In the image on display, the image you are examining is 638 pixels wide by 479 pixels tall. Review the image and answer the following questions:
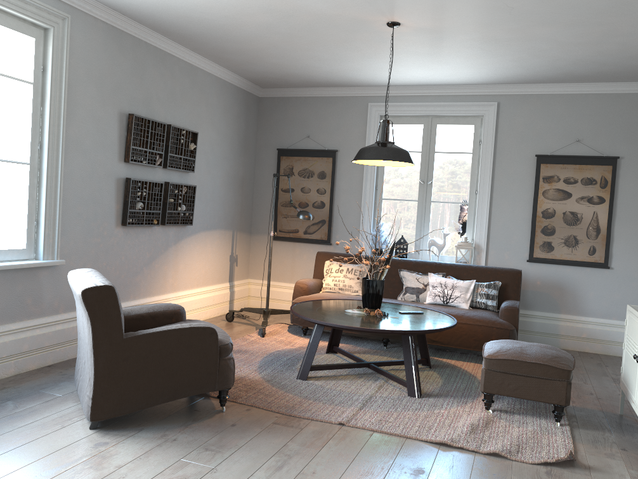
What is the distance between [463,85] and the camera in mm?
6113

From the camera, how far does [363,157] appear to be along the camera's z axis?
4227 mm

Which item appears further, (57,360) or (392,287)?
(392,287)

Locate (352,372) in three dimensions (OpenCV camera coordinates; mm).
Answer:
(267, 1049, 4436)

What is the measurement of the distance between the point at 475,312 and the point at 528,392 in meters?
1.57

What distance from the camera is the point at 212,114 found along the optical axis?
6063 mm

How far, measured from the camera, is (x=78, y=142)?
430 centimetres

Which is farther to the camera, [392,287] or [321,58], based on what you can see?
[392,287]

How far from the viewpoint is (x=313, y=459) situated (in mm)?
2852

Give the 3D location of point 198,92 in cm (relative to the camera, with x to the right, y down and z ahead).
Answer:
(-124, -151, 577)

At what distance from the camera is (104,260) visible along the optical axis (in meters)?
4.67

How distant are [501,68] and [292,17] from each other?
2.22 m

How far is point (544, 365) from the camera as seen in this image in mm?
3521

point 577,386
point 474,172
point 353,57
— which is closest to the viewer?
point 577,386

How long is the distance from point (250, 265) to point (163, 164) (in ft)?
7.23

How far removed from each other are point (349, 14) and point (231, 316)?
11.0 ft

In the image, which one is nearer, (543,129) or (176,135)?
(176,135)

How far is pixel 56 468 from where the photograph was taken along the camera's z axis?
2.58 meters

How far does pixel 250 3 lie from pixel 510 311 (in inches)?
132

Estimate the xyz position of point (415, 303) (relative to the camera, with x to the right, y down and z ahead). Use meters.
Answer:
(0.92, 0.61, 5.38)

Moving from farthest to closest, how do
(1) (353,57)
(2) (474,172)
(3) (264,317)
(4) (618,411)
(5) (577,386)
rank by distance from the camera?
(2) (474,172) > (3) (264,317) > (1) (353,57) > (5) (577,386) > (4) (618,411)

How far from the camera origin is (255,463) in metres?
2.77

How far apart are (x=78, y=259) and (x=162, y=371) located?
66.6 inches
